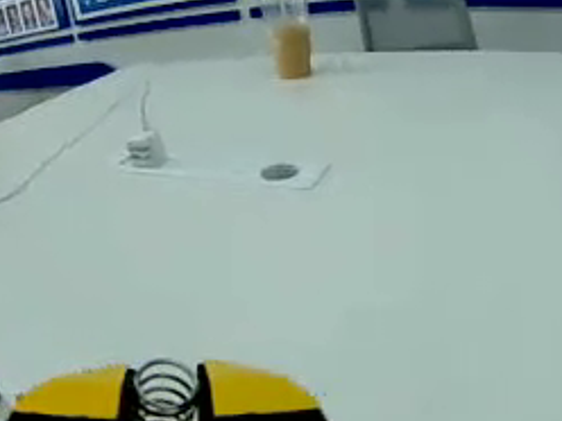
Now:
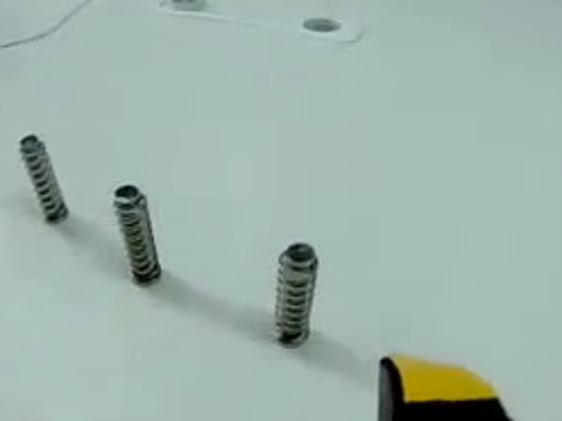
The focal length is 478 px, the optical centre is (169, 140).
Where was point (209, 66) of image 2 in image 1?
[161, 232]
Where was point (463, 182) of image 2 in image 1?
[422, 340]
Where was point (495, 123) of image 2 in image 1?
[464, 259]
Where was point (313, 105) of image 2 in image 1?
[263, 269]
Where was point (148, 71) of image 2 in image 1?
[100, 240]
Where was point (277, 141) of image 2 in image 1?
[220, 316]
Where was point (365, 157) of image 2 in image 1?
[313, 326]
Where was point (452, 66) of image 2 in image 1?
[419, 198]
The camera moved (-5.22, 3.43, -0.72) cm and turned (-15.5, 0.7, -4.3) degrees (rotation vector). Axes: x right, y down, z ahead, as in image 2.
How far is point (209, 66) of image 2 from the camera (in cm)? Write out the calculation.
In image 1: (161, 232)
Lens distortion: small
Without the rotation = (161, 232) rotated by (15.5, -0.7, 4.3) degrees = (153, 101)
Disparity in x = 153 − 209 = -56 px
Pixels from centre = 153 − 169 = -16 px
Depth = (focal length × move right − pixels from centre × move ahead) / disparity = (478 × (-5.22) − (-16) × (-0.72)) / (-56) = (-2495.16 − 11.52) / (-56) = -2506.68 / (-56) = 44.8 cm
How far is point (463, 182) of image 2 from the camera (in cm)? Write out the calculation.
In image 1: (422, 340)
Lens distortion: too large to triangulate
Depth ≈ 26.7 cm
